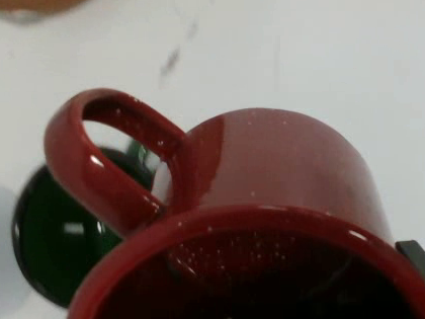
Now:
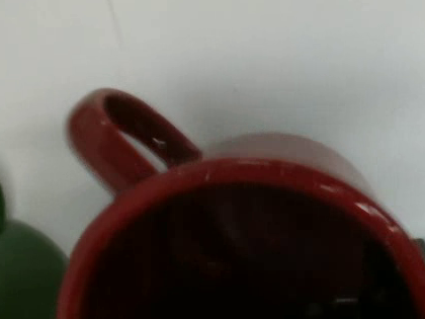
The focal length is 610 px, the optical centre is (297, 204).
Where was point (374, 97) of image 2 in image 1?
[414, 167]
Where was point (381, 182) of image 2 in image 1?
[407, 219]
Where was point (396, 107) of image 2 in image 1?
out of view
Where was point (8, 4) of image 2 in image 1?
[218, 68]
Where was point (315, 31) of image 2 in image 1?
[387, 122]
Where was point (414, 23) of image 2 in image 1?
out of view
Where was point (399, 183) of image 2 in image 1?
[417, 222]
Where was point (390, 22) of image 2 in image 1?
out of view
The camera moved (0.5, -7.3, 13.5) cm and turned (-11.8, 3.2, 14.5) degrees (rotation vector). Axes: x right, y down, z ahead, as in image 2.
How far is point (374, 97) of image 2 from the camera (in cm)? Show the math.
Same point in image 1: (414, 167)
Lens distortion: small
With the camera's turn undone = (414, 167) rotated by (11.8, -3.2, -14.5) degrees = (354, 15)
Parallax in y = 15 - 97 = -82 px
Pixels from centre = 15 - 204 = -189 px
Depth = (focal length * move down - pixels from centre * move ahead) / parallax = (610 * (-7.3) - (-189) * 13.5) / (-82) = (-4453 - (-2551.5)) / (-82) = -1901.5 / (-82) = 23.2 cm
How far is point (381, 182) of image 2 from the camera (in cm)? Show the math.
Same point in image 1: (407, 219)
Lens distortion: small
With the camera's turn undone = (407, 219) rotated by (11.8, -3.2, -14.5) degrees = (359, 70)
Parallax in y = 70 - 182 = -112 px
Pixels from centre = 70 - 204 = -134 px
Depth = (focal length * move down - pixels from centre * move ahead) / parallax = (610 * (-7.3) - (-134) * 13.5) / (-112) = (-4453 - (-1809)) / (-112) = -2644 / (-112) = 23.6 cm
